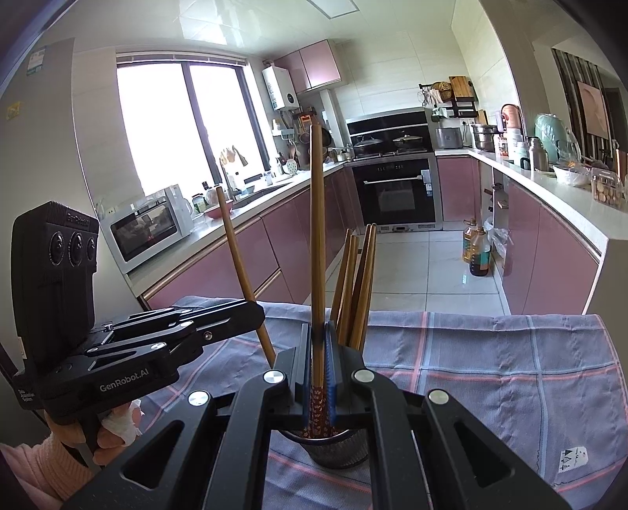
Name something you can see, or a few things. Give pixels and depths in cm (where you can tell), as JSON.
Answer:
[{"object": "blue-grey checked cloth", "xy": [491, 365], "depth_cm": 21.9}, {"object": "dark mesh utensil holder", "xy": [340, 451]}]

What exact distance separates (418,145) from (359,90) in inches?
38.85

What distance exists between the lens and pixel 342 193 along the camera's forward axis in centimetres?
224.9

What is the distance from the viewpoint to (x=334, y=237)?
6.754 feet

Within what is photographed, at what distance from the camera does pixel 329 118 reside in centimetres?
242.2

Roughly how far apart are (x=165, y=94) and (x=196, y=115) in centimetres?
34.9

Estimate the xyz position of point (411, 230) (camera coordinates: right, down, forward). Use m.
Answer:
(0.978, -0.419, 2.270)

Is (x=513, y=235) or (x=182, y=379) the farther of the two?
(x=513, y=235)

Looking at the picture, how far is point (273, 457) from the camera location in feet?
0.683

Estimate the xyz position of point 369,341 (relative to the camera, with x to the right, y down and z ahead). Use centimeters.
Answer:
(7.7, 9.9, 32.4)

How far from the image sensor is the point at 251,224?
112.5cm

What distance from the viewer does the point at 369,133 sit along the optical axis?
2.203 meters

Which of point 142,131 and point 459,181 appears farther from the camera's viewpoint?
point 459,181

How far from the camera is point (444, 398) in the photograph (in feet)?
0.201

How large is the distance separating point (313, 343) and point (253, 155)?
242.5cm

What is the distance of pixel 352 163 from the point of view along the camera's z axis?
85.15 inches

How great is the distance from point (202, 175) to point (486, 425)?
197.7 cm

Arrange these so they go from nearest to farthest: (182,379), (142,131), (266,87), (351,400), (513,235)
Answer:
(351,400) < (182,379) < (513,235) < (142,131) < (266,87)
